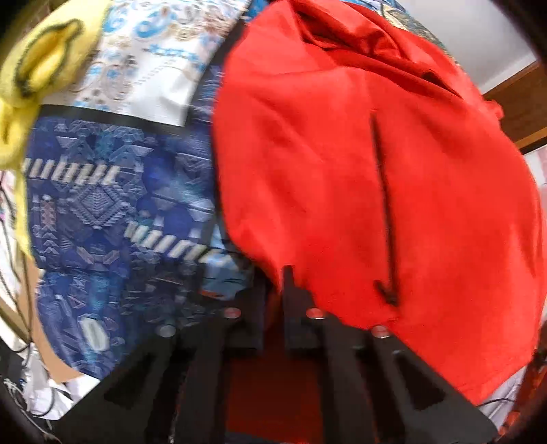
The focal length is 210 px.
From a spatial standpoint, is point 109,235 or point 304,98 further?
point 304,98

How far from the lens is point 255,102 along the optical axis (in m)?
0.119

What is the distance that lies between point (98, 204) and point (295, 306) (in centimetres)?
13.0

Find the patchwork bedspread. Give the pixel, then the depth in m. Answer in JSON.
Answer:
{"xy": [103, 212], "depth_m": 0.101}

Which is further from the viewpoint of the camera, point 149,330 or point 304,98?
point 304,98

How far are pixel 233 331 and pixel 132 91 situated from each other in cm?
14.2

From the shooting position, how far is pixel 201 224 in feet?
0.390

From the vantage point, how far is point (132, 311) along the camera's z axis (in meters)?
0.101

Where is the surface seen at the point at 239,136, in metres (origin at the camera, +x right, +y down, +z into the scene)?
(-0.020, -0.049, 0.114)

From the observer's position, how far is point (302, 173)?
0.386 feet

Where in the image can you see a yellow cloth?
(31, 79)

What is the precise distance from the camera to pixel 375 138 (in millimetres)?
127

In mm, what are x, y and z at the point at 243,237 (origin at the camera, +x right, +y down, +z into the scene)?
(-15, 9, 106)

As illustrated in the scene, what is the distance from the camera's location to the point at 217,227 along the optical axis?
121mm

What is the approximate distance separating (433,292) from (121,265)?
20.6 centimetres

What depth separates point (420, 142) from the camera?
126 mm

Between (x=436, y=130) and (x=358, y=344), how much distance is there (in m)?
0.174

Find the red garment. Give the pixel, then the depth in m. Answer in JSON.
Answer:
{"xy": [359, 178], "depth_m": 0.121}

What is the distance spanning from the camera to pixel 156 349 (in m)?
0.053
